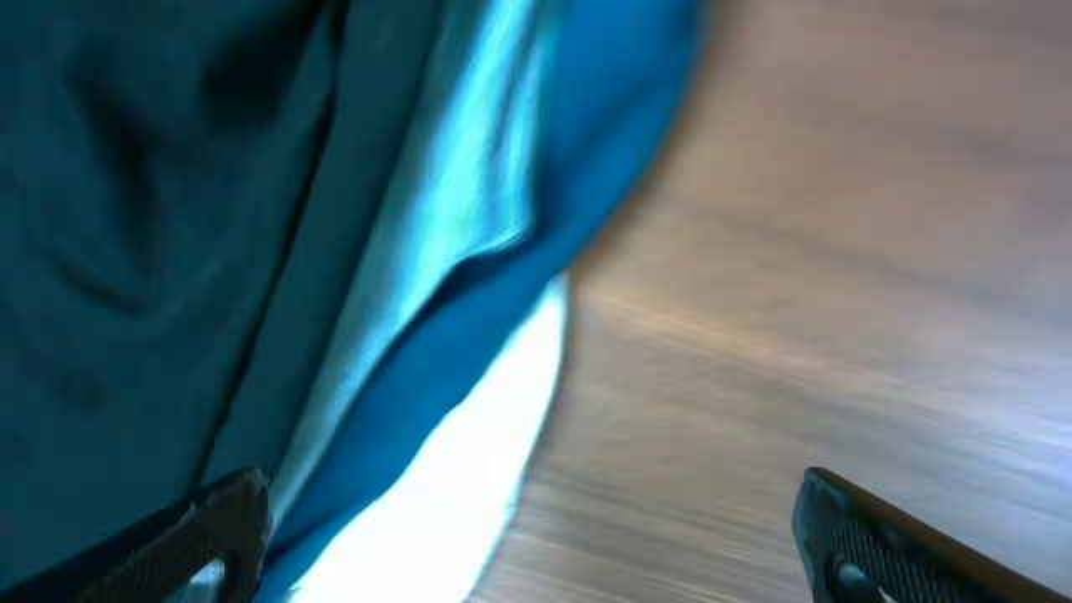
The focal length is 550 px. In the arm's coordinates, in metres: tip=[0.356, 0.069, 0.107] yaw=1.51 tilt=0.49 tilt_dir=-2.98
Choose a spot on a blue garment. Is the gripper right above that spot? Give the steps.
Blue garment: pixel (627, 39)
Spot straight below the gripper: (569, 393)
Offset right in the picture ≈ 0.020 m
Offset up in the picture ≈ 0.117 m
Picture right, in the arm's axes = (cos(yaw), sin(yaw)) = (cos(1.51), sin(1.51)) = (0.061, 0.998)
Picture up, in the arm's axes = (-sin(yaw), cos(yaw)) = (-0.998, 0.061)
Move = offset right × picture right + offset up × picture up = 0.020 × (0.061, 0.998) + 0.117 × (-0.998, 0.061) = (-0.116, 0.027) m
New position = tip + move = (0.356, 0.069) + (-0.116, 0.027) = (0.240, 0.096) m
Distance to move = √((-0.116)² + 0.027²) = 0.119 m
Lined up (within 0.02 m)? 0.119 ≥ 0.02, so no
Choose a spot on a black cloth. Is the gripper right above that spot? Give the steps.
Black cloth: pixel (206, 114)
Spot straight below the gripper: (569, 393)
Offset right in the picture ≈ -0.111 m
Offset up in the picture ≈ 0.092 m
Picture right, in the arm's axes = (cos(yaw), sin(yaw)) = (cos(1.51), sin(1.51)) = (0.061, 0.998)
Picture up, in the arm's axes = (-sin(yaw), cos(yaw)) = (-0.998, 0.061)
Move = offset right × picture right + offset up × picture up = -0.111 × (0.061, 0.998) + 0.092 × (-0.998, 0.061) = (-0.099, -0.105) m
New position = tip + move = (0.356, 0.069) + (-0.099, -0.105) = (0.257, -0.036) m
Distance to move = √((-0.099)² + (-0.105)²) = 0.144 m
Lined up (within 0.02 m)? 0.144 ≥ 0.02, so no
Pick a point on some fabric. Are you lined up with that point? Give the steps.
Fabric: pixel (407, 553)
Spot straight below the gripper: (569, 393)
Offset right in the picture ≈ -0.062 m
Offset up in the picture ≈ -0.063 m
Picture right, in the arm's axes = (cos(yaw), sin(yaw)) = (cos(1.51), sin(1.51)) = (0.061, 0.998)
Picture up, in the arm's axes = (-sin(yaw), cos(yaw)) = (-0.998, 0.061)
Move = offset right × picture right + offset up × picture up = -0.062 × (0.061, 0.998) + (-0.063) × (-0.998, 0.061) = (0.059, -0.066) m
New position = tip + move = (0.356, 0.069) + (0.059, -0.066) = (0.415, 0.003) m
Distance to move = √(0.059² + (-0.066)²) = 0.089 m
Lined up (within 0.02 m)? 0.089 ≥ 0.02, so no
